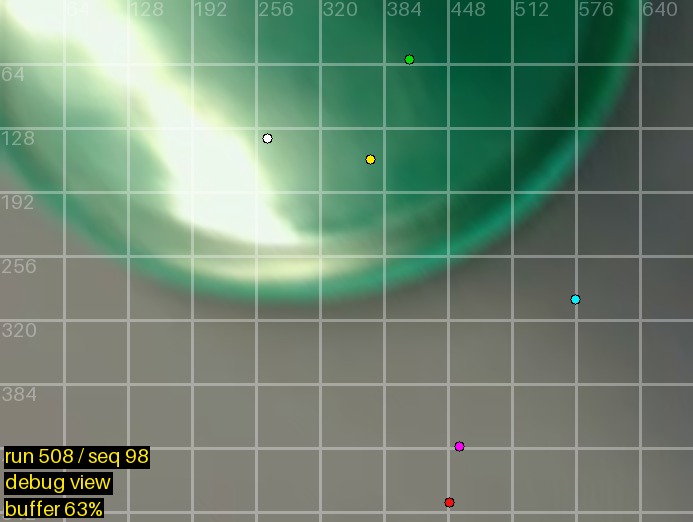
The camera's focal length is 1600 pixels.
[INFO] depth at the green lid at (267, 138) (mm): 199
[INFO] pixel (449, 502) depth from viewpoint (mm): 193
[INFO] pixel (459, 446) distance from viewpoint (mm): 194
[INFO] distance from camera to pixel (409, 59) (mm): 199
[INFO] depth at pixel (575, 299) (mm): 195
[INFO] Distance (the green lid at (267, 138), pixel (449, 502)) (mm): 49
